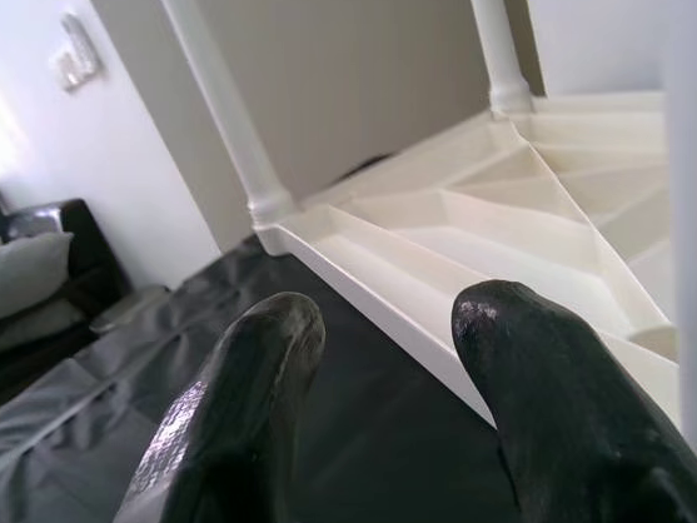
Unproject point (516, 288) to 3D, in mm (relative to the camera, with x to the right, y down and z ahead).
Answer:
(30, 5, 91)

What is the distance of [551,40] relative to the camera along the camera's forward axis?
1.611 feet

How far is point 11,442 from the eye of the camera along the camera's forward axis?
42.2 centimetres

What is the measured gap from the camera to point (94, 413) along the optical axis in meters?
0.42

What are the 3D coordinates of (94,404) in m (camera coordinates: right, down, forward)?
(-0.220, 0.124, 0.437)

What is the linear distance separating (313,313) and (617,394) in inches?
2.04

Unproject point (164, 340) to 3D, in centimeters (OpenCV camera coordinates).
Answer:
(-18.1, 7.8, 49.8)

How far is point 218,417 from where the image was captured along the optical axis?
0.06 m

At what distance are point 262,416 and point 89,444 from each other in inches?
15.05

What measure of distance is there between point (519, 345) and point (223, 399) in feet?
0.14

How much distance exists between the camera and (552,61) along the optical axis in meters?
0.49

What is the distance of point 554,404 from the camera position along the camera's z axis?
66mm

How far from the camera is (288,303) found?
3.55 inches

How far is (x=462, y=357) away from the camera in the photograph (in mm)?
99

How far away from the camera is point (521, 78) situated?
516mm
